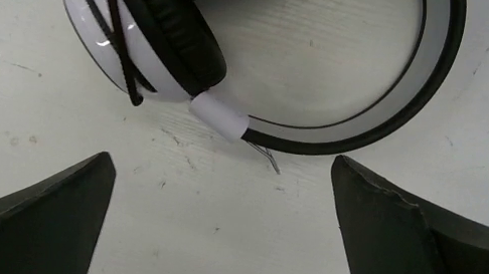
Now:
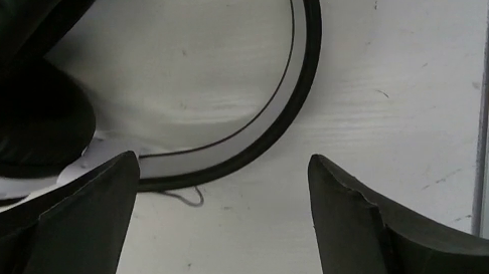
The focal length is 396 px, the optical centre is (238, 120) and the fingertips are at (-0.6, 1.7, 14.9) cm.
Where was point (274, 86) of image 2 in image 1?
[369, 103]
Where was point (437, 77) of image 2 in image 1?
out of view
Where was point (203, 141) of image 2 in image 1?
[287, 121]
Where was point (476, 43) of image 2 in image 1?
out of view
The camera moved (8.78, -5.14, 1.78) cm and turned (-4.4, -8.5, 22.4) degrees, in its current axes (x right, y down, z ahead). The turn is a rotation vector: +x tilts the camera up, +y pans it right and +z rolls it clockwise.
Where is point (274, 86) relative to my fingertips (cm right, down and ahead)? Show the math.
Match in image 1: (369, 103)
Lens distortion: small
Without the rotation = (369, 103) rotated by (4.4, 8.5, -22.4) degrees = (414, 7)
Disparity in x = 414 − 274 = 140 px
Pixels from centre = 414 − 238 = 176 px
Depth = (focal length × move right − pixels from centre × move ahead) / disparity = (396 × 8.78 − 176 × 1.78) / 140 = (3476.88 − 313.28) / 140 = 3163.6 / 140 = 22.6 cm
Right of the camera = (x − centre x) × depth / focal length = (274 − 238) × 22.6 / 396 = 2.1 cm
Down from the camera = (y − centre y) × depth / focal length = (86 − 120) × 22.6 / 396 = -1.9 cm
From the fingertips = (right, down, depth) − fingertips = (2.1, -1.9, 22.6) − (-0.6, 1.7, 14.9) = (2.7, -3.6, 7.7) cm
If I closed now, would that point be between the fingertips? no
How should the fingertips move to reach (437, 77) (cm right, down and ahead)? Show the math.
Match in image 1: out of view, so can't triangulate
Depth by eye ≈ 21.3 cm
Right of the camera = (x − centre x) × depth / focal length = (437 − 238) × 21.3 / 396 = 10.7 cm
Down from the camera = (y − centre y) × depth / focal length = (77 − 120) × 21.3 / 396 = -2.3 cm
From the fingertips = (right, down, depth) − fingertips = (10.7, -2.3, 21.3) − (-0.6, 1.7, 14.9) = (11.3, -4.0, 6.4) cm
If I closed now, would that point be between the fingertips? no
